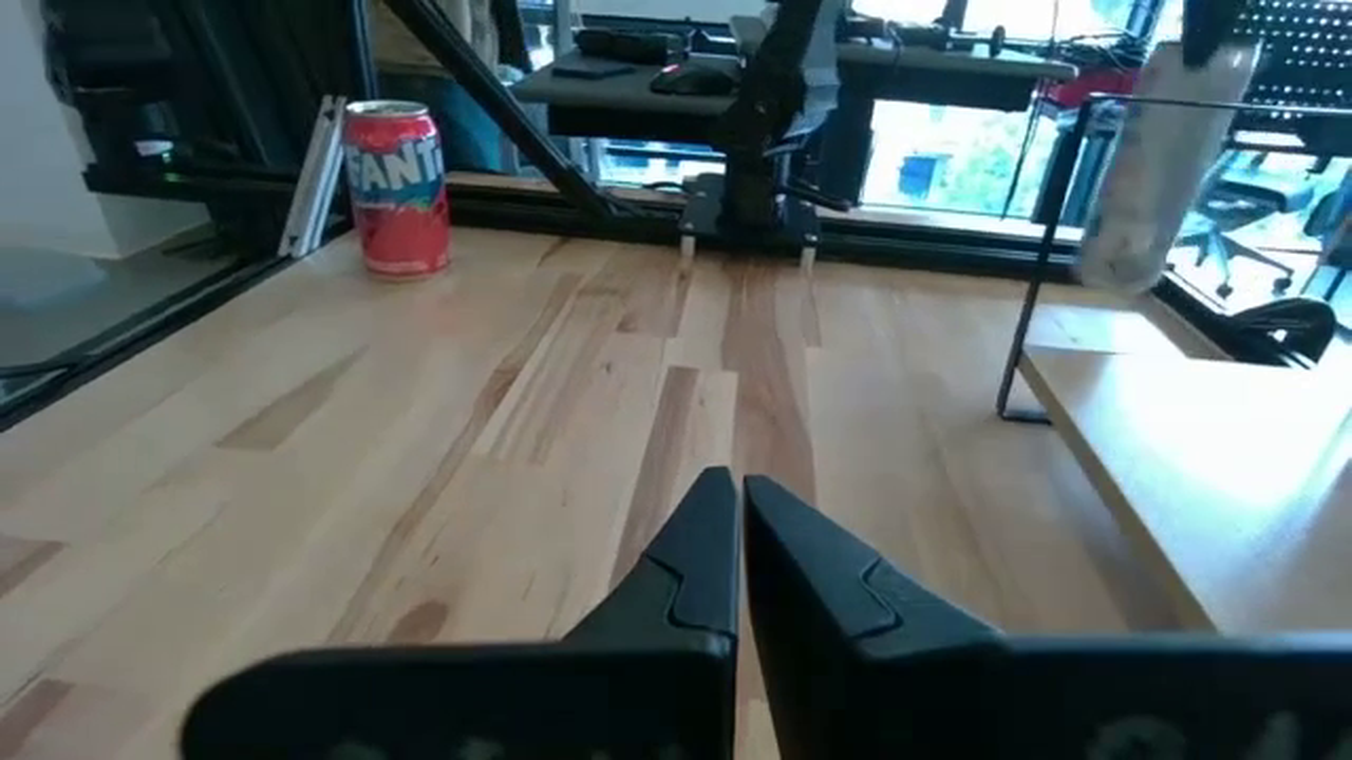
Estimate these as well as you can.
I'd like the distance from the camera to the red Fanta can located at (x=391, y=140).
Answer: Looks like 46.9 centimeters.
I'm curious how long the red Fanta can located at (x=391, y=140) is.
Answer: close to 12.4 centimeters
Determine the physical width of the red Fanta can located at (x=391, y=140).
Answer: Somewhere near 6.2 centimeters.
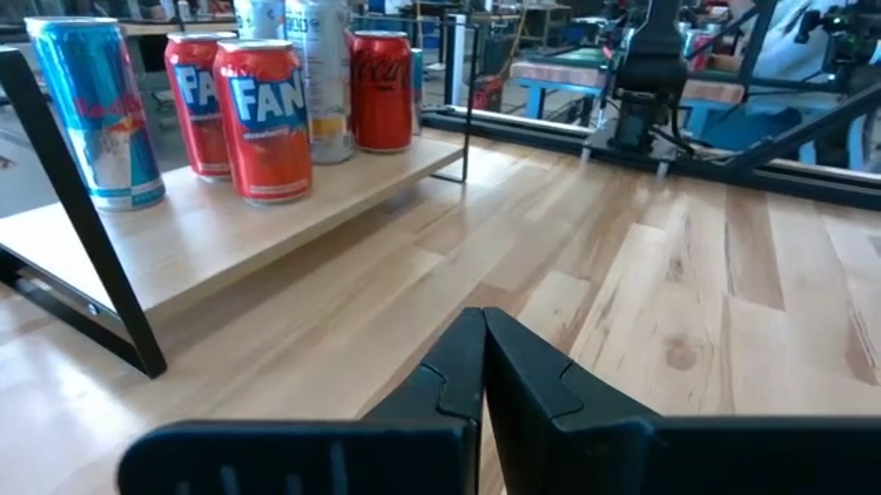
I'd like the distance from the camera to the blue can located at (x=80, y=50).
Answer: Looks like 29.4 centimeters.
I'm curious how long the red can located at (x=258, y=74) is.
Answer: close to 11.8 centimeters
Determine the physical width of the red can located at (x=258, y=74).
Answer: Somewhere near 6.1 centimeters.
